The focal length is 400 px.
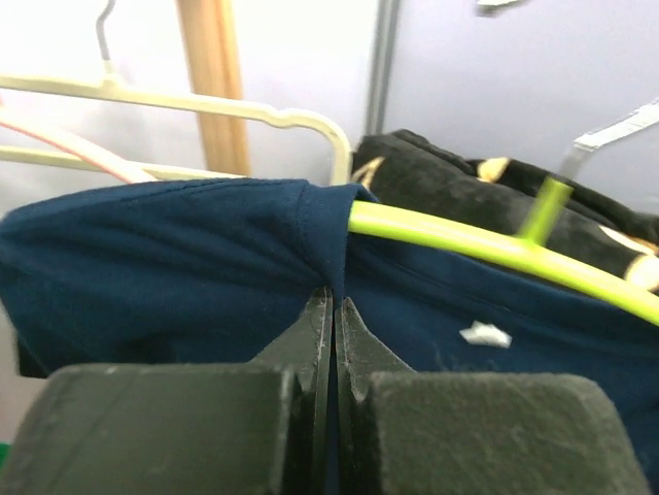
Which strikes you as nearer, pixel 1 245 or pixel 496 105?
pixel 1 245

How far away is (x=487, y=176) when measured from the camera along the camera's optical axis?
0.570m

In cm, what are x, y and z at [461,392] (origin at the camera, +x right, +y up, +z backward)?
(1.0, -1.2, -3.3)

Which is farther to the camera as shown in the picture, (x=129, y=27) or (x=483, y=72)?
(x=483, y=72)

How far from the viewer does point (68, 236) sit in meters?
0.144

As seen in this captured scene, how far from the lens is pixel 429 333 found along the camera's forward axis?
0.491 feet

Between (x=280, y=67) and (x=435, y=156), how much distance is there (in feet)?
0.872

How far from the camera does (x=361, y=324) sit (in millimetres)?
108

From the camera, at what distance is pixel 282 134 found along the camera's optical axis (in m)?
0.652

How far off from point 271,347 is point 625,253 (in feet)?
1.628

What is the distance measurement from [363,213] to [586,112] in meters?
0.565

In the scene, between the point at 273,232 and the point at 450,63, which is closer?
the point at 273,232

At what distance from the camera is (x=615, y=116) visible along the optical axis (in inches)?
20.60

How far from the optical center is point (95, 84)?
27.3cm

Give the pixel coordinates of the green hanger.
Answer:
(463, 242)

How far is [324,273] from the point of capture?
0.129 meters

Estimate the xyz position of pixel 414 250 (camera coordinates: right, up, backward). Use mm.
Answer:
(27, 0, -140)
